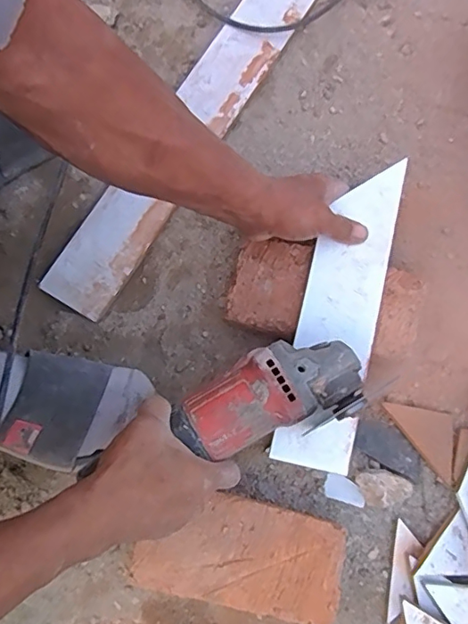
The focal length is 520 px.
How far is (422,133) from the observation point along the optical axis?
61.0 centimetres

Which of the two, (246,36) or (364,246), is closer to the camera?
(364,246)

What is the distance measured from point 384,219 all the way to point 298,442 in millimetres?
235

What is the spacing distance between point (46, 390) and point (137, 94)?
26.9cm

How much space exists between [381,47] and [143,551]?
2.041 feet

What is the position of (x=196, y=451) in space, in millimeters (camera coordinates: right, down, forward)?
(-28, 109, 394)

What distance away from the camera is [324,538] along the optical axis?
0.45 metres

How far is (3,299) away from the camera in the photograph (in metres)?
0.57

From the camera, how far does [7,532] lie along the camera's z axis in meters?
0.31

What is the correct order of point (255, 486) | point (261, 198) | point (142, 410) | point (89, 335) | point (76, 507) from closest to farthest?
point (76, 507), point (142, 410), point (261, 198), point (255, 486), point (89, 335)

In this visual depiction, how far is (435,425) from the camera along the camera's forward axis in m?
0.50

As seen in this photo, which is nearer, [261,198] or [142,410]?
[142,410]

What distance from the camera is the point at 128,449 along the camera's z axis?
360 mm

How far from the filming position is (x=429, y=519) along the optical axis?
1.587 feet

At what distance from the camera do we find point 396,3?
26.30 inches

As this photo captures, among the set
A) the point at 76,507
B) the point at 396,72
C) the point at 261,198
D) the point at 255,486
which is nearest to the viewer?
the point at 76,507

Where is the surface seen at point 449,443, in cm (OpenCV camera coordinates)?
(21.5, 13.2, 50.0)

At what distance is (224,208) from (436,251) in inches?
10.14

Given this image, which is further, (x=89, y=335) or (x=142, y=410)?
(x=89, y=335)

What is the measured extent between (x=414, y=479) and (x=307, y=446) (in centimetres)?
11.8

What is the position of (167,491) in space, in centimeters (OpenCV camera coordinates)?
(-4.7, 12.7, 35.7)

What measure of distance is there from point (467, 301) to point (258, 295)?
23.1 centimetres

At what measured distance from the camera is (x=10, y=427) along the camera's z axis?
47.3cm
